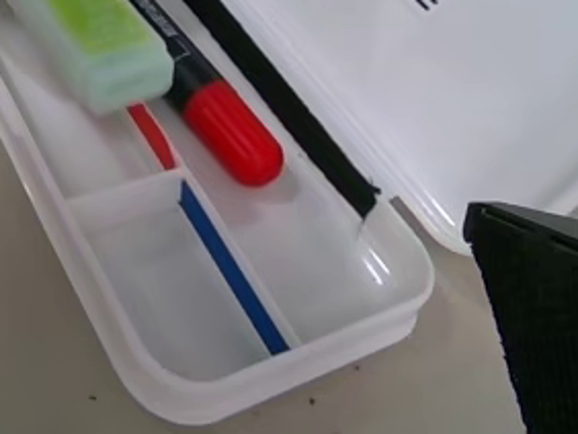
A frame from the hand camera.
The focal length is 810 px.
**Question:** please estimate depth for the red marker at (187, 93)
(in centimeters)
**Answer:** 24.6 centimeters or so.

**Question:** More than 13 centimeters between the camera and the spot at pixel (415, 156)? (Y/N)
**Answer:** Y.

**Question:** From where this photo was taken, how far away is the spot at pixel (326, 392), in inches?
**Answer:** It's roughly 8.4 inches from the lens.

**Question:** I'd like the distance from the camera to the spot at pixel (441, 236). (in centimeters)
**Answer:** Depth: 23.5 centimeters.

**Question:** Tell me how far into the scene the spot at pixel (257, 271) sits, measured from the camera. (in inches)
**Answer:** It's about 9.0 inches away.

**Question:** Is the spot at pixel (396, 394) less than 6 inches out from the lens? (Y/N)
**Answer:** N.

